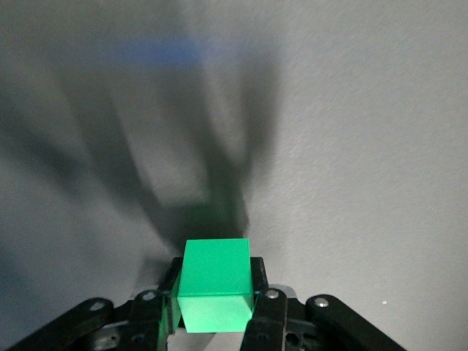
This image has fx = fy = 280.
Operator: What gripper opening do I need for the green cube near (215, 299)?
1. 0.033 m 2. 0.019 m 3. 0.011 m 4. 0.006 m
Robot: 1
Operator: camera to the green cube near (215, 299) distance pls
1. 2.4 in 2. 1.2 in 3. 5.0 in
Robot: 3
